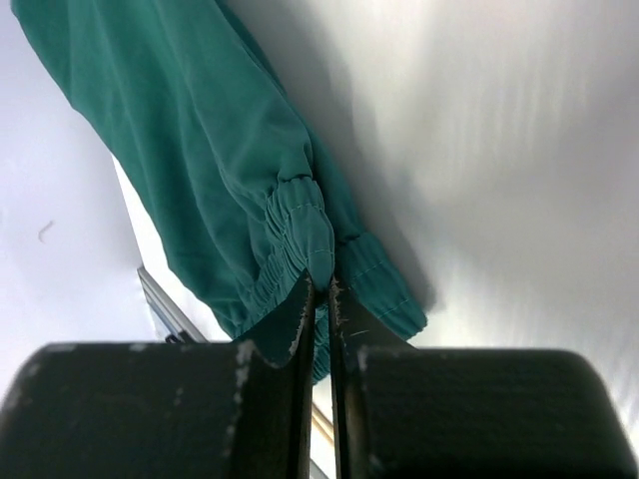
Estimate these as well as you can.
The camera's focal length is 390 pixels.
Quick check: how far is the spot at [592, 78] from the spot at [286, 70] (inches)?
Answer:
5.6 inches
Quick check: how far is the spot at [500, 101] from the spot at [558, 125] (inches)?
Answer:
0.8 inches
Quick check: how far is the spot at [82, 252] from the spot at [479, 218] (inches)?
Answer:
26.5 inches
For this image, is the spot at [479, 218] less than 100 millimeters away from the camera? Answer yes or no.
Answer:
no
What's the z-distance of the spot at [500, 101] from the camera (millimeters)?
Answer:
123 millimeters from the camera.
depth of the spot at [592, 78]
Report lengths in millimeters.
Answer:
Roughly 100 millimeters.
